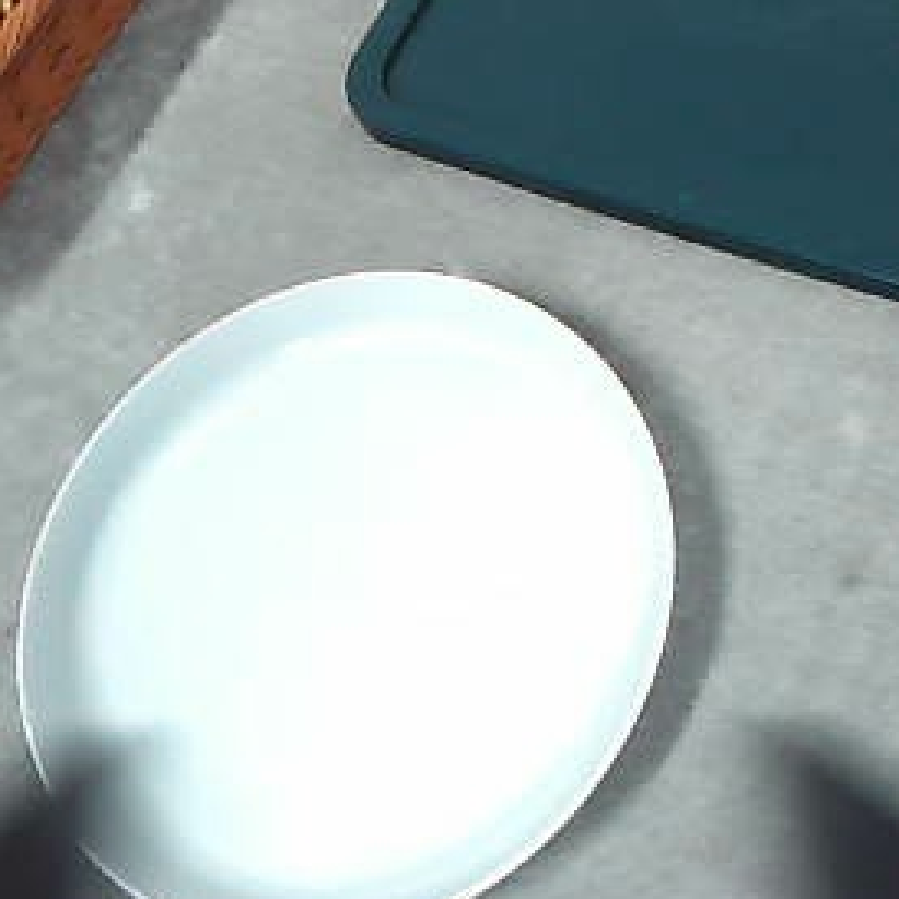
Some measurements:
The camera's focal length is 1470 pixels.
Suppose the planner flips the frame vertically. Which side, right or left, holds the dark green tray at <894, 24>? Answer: Right
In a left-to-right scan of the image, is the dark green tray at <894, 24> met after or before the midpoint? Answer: After
